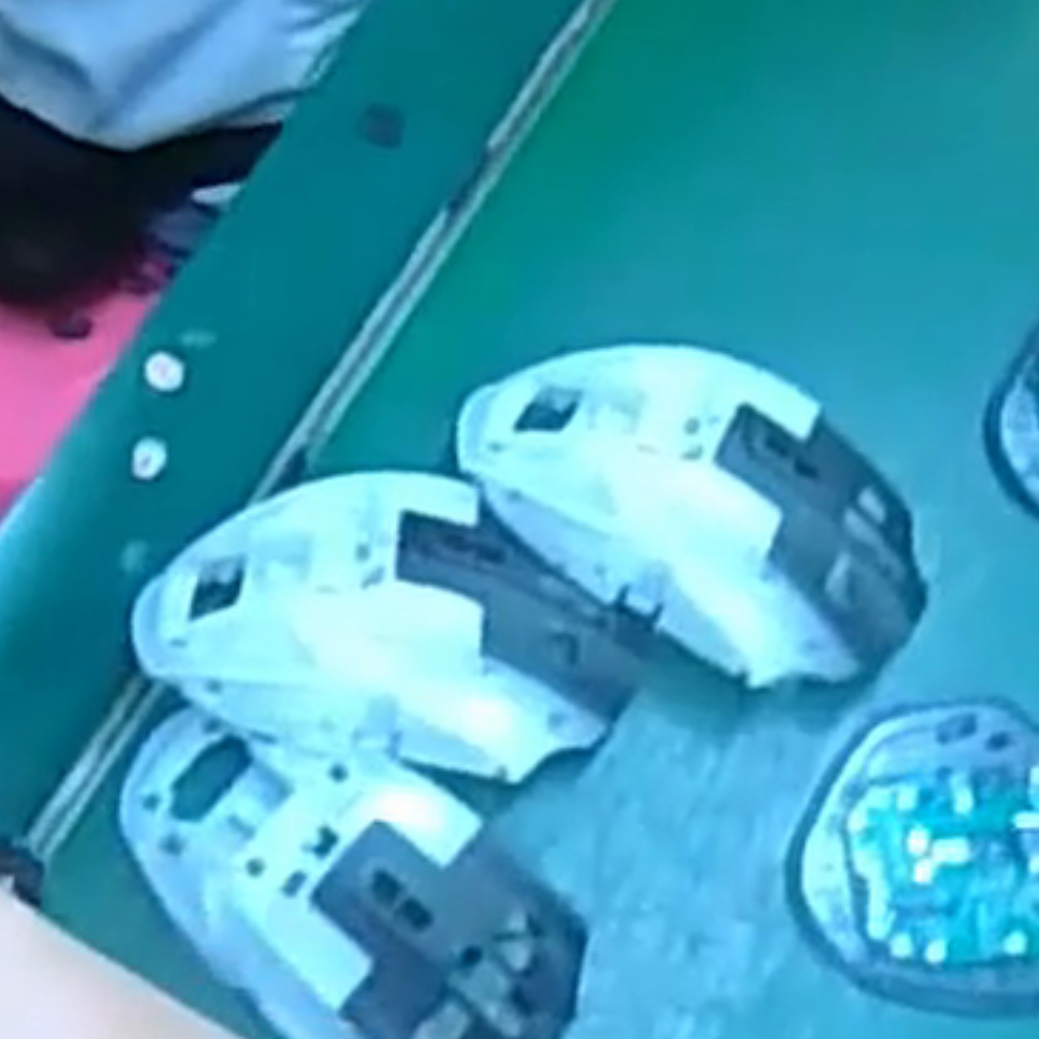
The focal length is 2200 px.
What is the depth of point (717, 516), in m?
0.512
